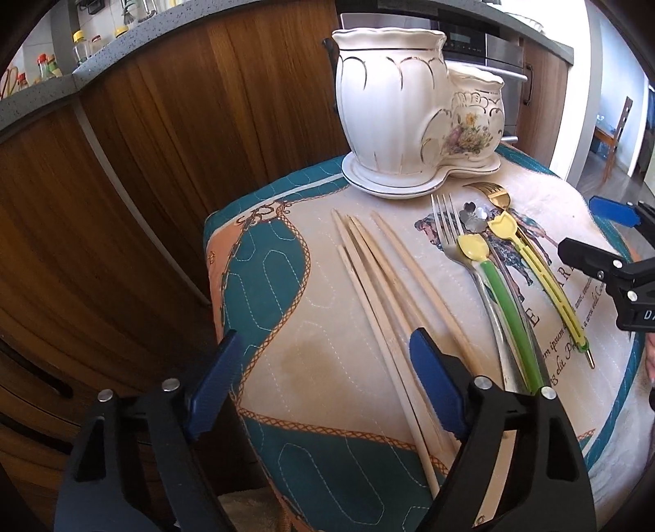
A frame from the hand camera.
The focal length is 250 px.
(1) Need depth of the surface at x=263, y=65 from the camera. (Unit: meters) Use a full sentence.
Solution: The range from the camera to the surface at x=263, y=65 is 0.304 meters.
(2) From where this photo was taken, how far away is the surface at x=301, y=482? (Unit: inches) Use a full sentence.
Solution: Along the camera's viewing axis, the surface at x=301, y=482 is 3.7 inches out.
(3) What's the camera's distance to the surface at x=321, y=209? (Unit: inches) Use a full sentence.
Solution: Along the camera's viewing axis, the surface at x=321, y=209 is 8.7 inches out.
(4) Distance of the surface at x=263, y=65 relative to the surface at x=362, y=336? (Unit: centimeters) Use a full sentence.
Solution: The vector from the surface at x=362, y=336 to the surface at x=263, y=65 has a length of 42.2 centimeters.
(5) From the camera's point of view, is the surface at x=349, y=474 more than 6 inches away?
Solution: No.
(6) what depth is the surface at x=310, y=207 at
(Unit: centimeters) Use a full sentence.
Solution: In this image, the depth of the surface at x=310, y=207 is roughly 22.2 centimeters.
